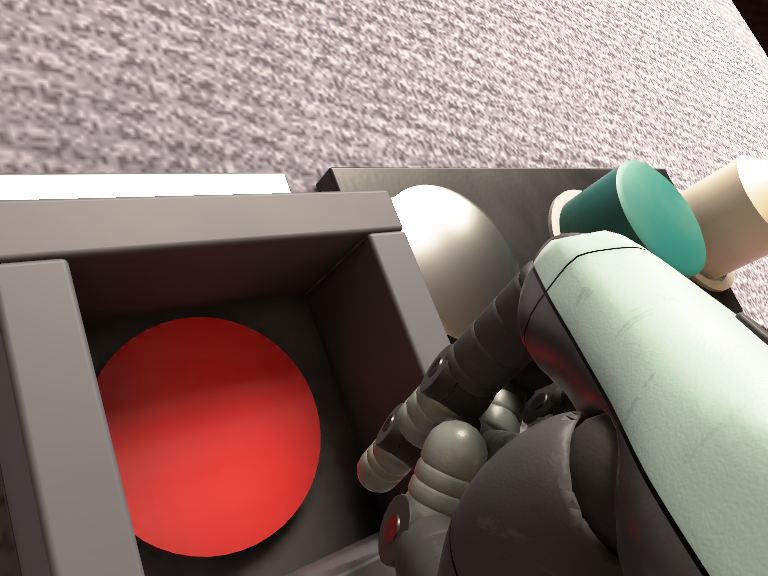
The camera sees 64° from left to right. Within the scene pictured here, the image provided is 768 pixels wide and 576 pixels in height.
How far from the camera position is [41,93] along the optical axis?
27.2 cm

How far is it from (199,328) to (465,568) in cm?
17.1

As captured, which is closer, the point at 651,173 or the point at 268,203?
the point at 268,203

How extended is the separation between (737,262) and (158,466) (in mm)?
446

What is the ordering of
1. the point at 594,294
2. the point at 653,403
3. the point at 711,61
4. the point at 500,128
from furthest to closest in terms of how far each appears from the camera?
the point at 711,61
the point at 500,128
the point at 594,294
the point at 653,403

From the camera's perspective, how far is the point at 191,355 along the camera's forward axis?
0.24 meters

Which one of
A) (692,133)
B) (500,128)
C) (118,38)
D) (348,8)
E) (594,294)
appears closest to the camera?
(594,294)

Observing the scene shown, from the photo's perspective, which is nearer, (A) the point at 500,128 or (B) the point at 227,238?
(B) the point at 227,238

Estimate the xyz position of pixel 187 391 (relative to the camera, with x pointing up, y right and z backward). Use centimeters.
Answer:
(-3.9, -7.4, -23.4)

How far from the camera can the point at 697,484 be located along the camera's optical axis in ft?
0.24

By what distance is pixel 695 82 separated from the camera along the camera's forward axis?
0.74 meters

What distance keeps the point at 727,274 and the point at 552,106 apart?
20.2 cm

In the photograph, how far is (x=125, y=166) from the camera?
27.9cm

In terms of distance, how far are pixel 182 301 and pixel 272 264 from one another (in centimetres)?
3.9

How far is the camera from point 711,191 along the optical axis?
471 millimetres

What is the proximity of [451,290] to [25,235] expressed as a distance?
0.605ft

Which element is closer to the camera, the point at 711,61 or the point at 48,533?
the point at 48,533

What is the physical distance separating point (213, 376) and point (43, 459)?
0.09 m

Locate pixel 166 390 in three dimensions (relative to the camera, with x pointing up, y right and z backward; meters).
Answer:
(-0.038, -0.081, -0.230)

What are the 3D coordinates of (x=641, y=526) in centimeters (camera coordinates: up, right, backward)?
(-3.0, 3.2, -7.8)

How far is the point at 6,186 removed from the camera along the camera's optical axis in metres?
0.22

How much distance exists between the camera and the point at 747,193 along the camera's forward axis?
17.62 inches

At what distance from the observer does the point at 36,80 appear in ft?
0.90
